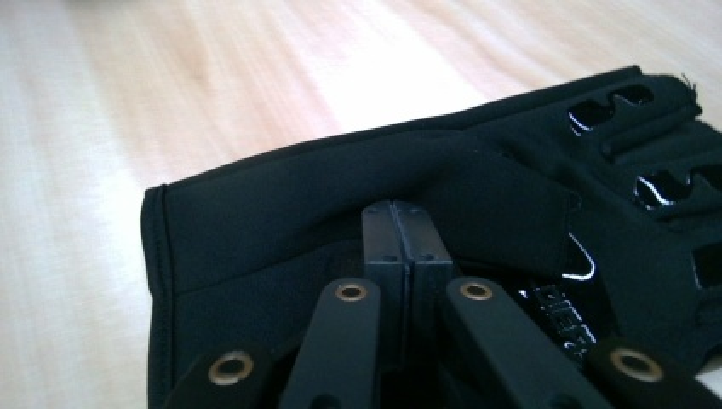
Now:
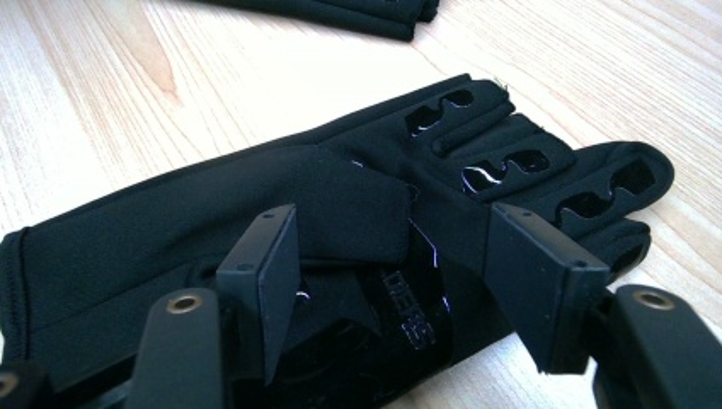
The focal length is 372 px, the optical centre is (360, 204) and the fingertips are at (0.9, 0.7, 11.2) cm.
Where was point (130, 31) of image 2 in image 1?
[162, 12]
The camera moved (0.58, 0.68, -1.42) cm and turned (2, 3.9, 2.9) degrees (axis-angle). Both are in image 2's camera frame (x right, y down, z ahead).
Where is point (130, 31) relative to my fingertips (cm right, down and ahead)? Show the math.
Match in image 1: (162, 12)
Lens distortion: small
Without the rotation = (162, 12) rotated by (-2, -3.9, -2.9) degrees = (122, 32)
Shift in x = 122 − 130 = -8 px, too small to triangulate
Depth ≈ 18.4 cm
Right of the camera = (x − centre x) × depth ÷ focal length = (130 − 360) × 18.4 ÷ 372 = -11.4 cm
Down from the camera = (y − centre y) × depth ÷ focal length = (31 − 204) × 18.4 ÷ 372 = -8.6 cm
Offset = (right, down, depth) − fingertips = (-11.4, -8.6, 18.4) − (0.9, 0.7, 11.2) = (-12.3, -9.3, 7.2) cm
Would the fingertips close on that exact spot? no
